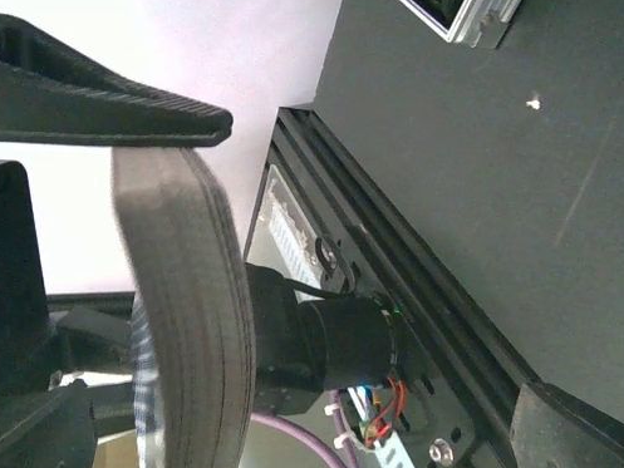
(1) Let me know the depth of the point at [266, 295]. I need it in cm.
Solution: 29.9 cm
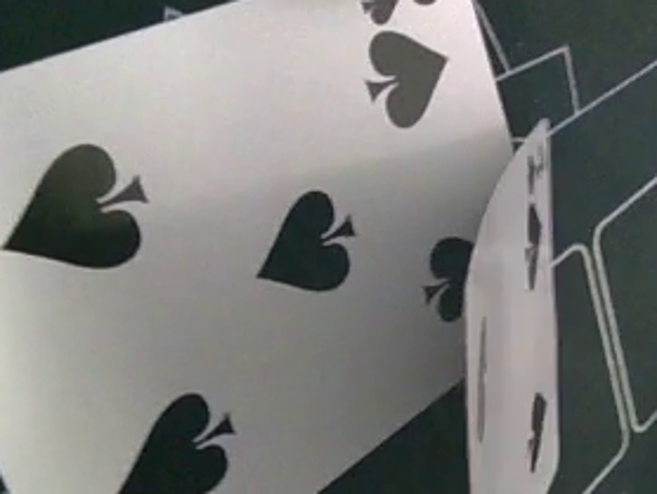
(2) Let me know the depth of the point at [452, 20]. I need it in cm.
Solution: 13.3 cm
